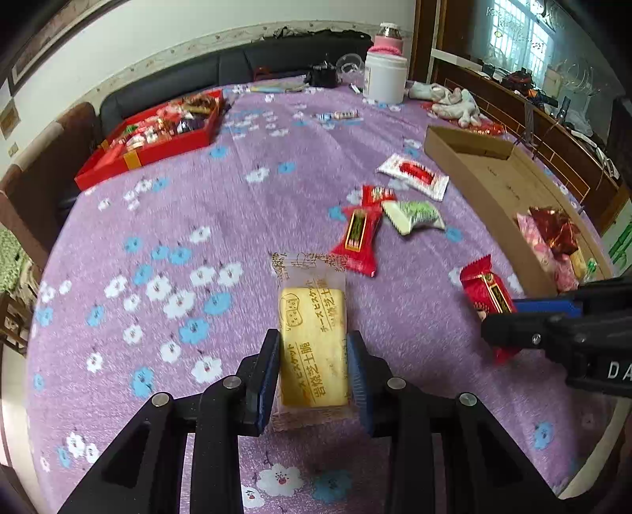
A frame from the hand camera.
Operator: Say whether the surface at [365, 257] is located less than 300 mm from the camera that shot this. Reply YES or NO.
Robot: YES
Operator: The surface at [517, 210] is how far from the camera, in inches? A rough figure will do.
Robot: Its depth is about 8 in.
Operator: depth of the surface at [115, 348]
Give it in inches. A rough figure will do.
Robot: It's roughly 5 in from the lens.
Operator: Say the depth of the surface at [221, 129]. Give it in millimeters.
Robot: 326 mm, roughly.
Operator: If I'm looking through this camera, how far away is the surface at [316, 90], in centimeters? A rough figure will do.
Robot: About 42 cm.
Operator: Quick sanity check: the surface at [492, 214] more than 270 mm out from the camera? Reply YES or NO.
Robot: NO
